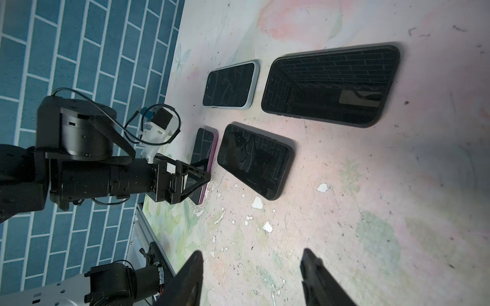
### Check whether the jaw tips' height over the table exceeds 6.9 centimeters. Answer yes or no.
Yes.

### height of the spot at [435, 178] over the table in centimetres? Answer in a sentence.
Its height is 0.0 centimeters.

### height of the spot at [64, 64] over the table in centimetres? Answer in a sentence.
It's 23.1 centimeters up.

